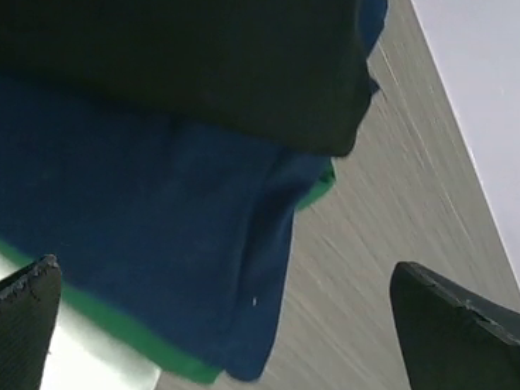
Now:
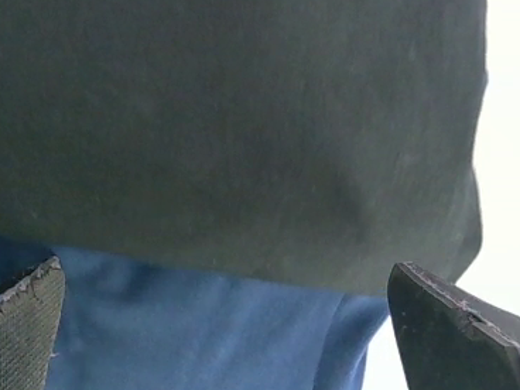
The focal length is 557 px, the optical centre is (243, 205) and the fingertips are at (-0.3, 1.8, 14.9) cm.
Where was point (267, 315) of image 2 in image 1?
[204, 167]
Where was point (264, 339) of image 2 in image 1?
[202, 186]
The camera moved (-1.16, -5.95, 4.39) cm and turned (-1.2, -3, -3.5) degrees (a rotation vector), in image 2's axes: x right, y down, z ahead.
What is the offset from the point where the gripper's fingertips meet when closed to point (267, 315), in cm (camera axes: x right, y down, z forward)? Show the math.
Match in image 1: (204, 167)
Lens distortion: small
Without the rotation = (204, 167) rotated by (1.2, 3, 3.5) degrees = (236, 154)
Parallax in y = 154 - 315 = -161 px
Pixels from centre = 154 - 205 = -51 px
Depth = (focal length * move down - pixels from centre * move ahead) / parallax = (557 * (-5.95) - (-51) * 4.39) / (-161) = (-3314.15 - (-223.89)) / (-161) = -3090.26 / (-161) = 19.2 cm
Right of the camera = (x - centre x) * depth / focal length = (267 - 243) * 19.2 / 557 = 0.8 cm
Down from the camera = (y - centre y) * depth / focal length = (315 - 205) * 19.2 / 557 = 3.8 cm
From the fingertips = (right, down, depth) - fingertips = (0.8, 3.8, 19.2) - (-0.3, 1.8, 14.9) = (1.1, 2.0, 4.3) cm
Between the fingers? no
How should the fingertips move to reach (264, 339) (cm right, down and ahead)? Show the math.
Match in image 1: (202, 186)
Lens distortion: small
Without the rotation = (202, 186) rotated by (1.2, 3, 3.5) degrees = (233, 173)
Parallax in y = 173 - 339 = -166 px
Pixels from centre = 173 - 205 = -32 px
Depth = (focal length * move down - pixels from centre * move ahead) / parallax = (557 * (-5.95) - (-32) * 4.39) / (-166) = (-3314.15 - (-140.48)) / (-166) = -3173.67 / (-166) = 19.1 cm
Right of the camera = (x - centre x) * depth / focal length = (264 - 243) * 19.1 / 557 = 0.7 cm
Down from the camera = (y - centre y) * depth / focal length = (339 - 205) * 19.1 / 557 = 4.6 cm
From the fingertips = (right, down, depth) - fingertips = (0.7, 4.6, 19.1) - (-0.3, 1.8, 14.9) = (1.0, 2.8, 4.2) cm
Between the fingers? no
